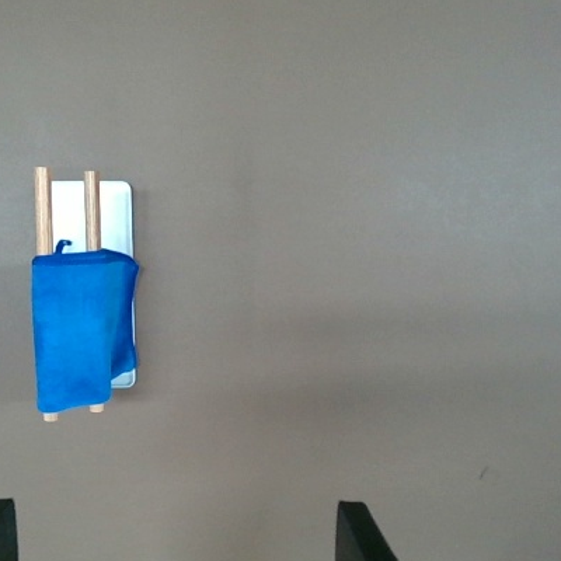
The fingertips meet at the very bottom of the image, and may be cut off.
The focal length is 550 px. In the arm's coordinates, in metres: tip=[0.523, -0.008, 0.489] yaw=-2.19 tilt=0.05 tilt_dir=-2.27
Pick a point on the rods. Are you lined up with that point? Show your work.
Rods: pixel (42, 197)
Where the gripper would land: (180, 342)
Offset right in the picture ≈ -0.122 m
Offset up in the picture ≈ 0.154 m
Picture right, in the arm's axes = (cos(yaw), sin(yaw)) = (cos(-2.19), sin(-2.19)) = (-0.580, -0.814)
Picture up, in the arm's axes = (-sin(yaw), cos(yaw)) = (0.814, -0.580)
Move = offset right × picture right + offset up × picture up = -0.122 × (-0.580, -0.814) + 0.154 × (0.814, -0.580) = (0.196, 0.010) m
Target = tip + move = (0.523, -0.008) + (0.196, 0.010) = (0.719, 0.002) m
Distance to move = √(0.196² + 0.010²) = 0.196 m
Lined up (within 0.02 m)? 0.196 ≥ 0.02, so no
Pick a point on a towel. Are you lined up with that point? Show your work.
Towel: pixel (80, 330)
Where the gripper would land: (180, 342)
Offset right in the picture ≈ -0.096 m
Offset up in the picture ≈ 0.030 m
Picture right, in the arm's axes = (cos(yaw), sin(yaw)) = (cos(-2.19), sin(-2.19)) = (-0.580, -0.814)
Picture up, in the arm's axes = (-sin(yaw), cos(yaw)) = (0.814, -0.580)
Move = offset right × picture right + offset up × picture up = -0.096 × (-0.580, -0.814) + 0.030 × (0.814, -0.580) = (0.080, 0.061) m
Target = tip + move = (0.523, -0.008) + (0.080, 0.061) = (0.603, 0.053) m
Distance to move = √(0.080² + 0.061²) = 0.101 m
Lined up (within 0.02 m)? 0.101 ≥ 0.02, so no
